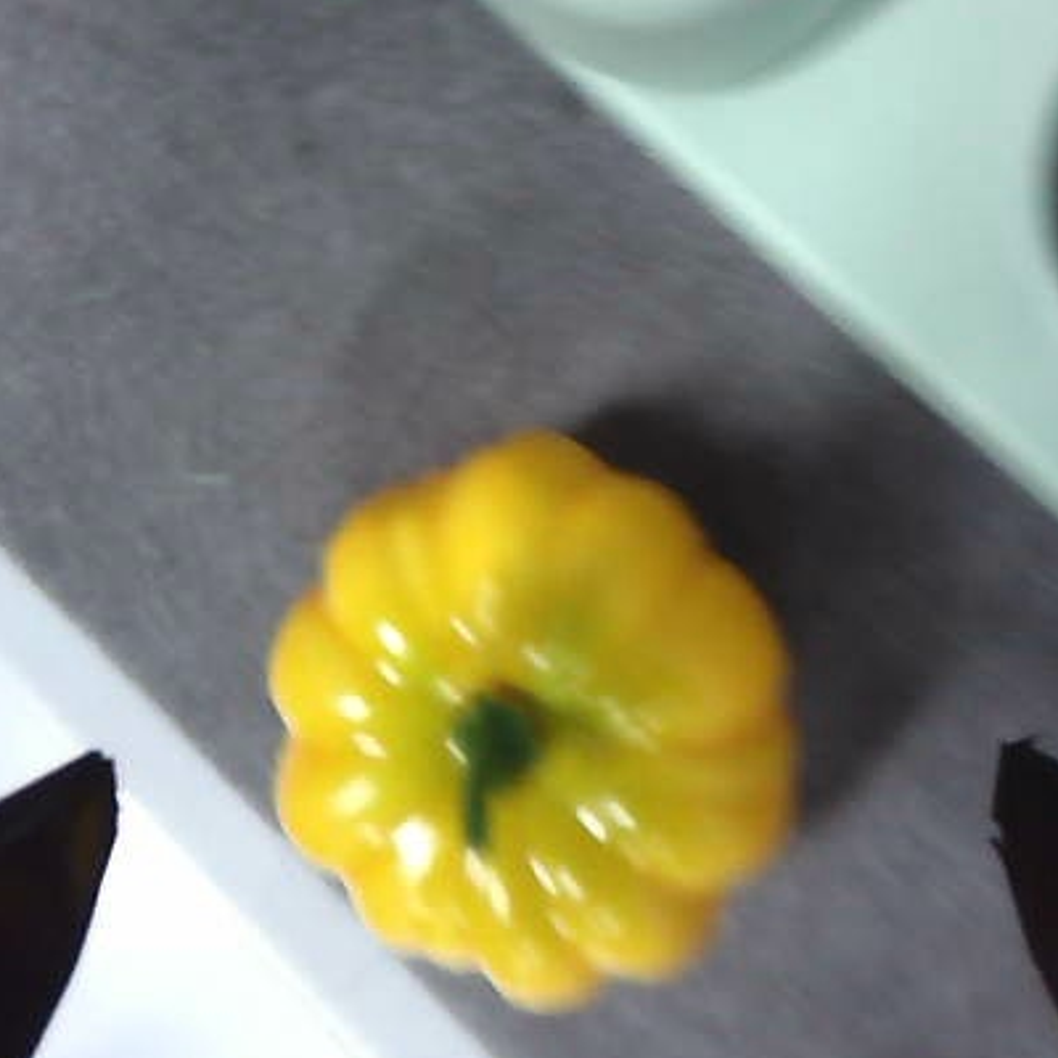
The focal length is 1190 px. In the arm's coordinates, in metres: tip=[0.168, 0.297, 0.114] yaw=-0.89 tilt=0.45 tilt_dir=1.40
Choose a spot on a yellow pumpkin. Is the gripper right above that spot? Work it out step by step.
Yellow pumpkin: at (535, 715)
Going straight down, the gripper lands at: (656, 705)
Error right in the picture: about -0.018 m
Error up in the picture: about -0.003 m
Picture right, in the arm's axes = (cos(yaw), sin(yaw)) = (cos(-0.89), sin(-0.89)) = (0.629, -0.777)
Picture up, in the arm's axes = (-sin(yaw), cos(yaw)) = (0.777, 0.629)
Move = error right * picture right + error up * picture up = -0.018 * (0.629, -0.777) + (-0.003) * (0.777, 0.629) = (-0.014, 0.012) m
New position = tip + move = (0.168, 0.297) + (-0.014, 0.012) = (0.154, 0.309) m
Distance to move = sqrt((-0.014)^2 + 0.012^2) = 0.018 m
Lined up (within 0.02 m)? 0.018 < 0.02, so yes
